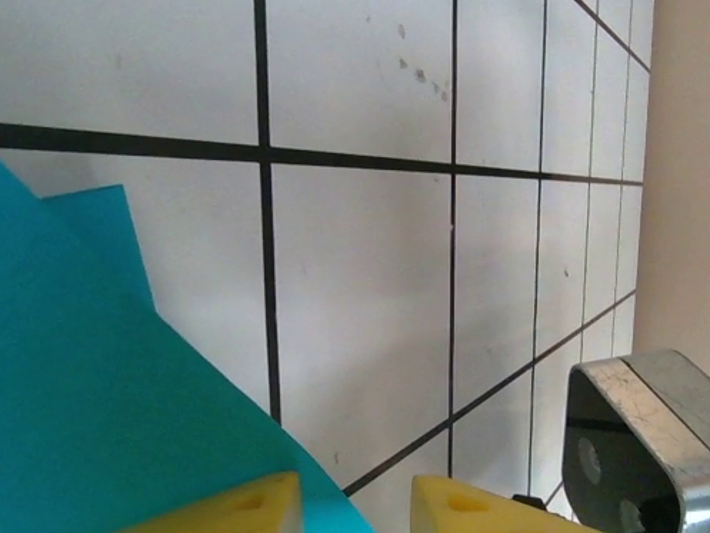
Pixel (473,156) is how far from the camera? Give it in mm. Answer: Approximately 232 mm.
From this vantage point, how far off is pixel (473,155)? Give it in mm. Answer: Approximately 232 mm.
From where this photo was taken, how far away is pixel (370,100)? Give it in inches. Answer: Approximately 6.7 in.
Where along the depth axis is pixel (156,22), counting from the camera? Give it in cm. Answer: Approximately 11.1 cm.
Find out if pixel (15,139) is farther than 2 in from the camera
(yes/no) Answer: Yes.
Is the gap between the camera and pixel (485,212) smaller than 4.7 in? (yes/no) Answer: No.
